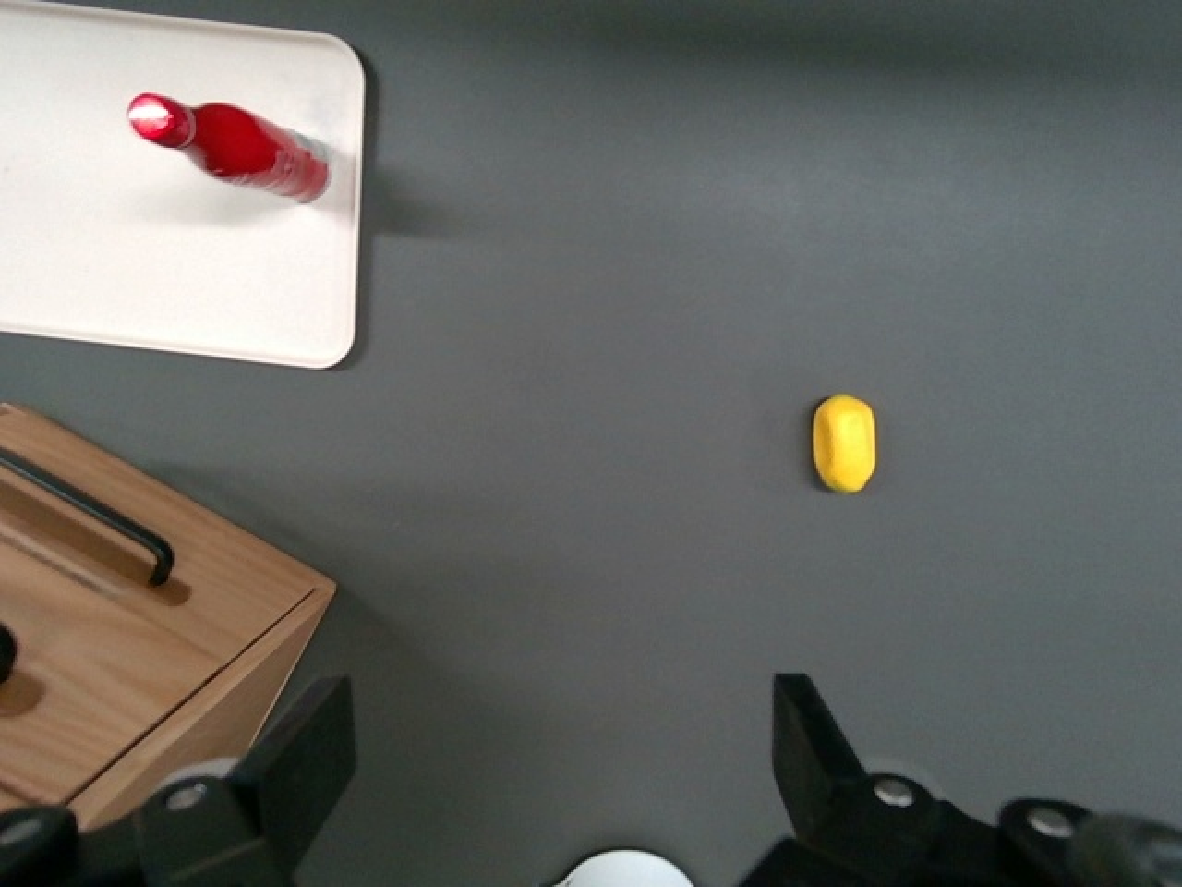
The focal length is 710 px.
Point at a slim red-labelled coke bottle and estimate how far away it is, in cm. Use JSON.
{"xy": [228, 139], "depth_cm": 45.6}
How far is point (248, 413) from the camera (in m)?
0.634
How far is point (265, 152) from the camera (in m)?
0.486
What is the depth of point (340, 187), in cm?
58.8
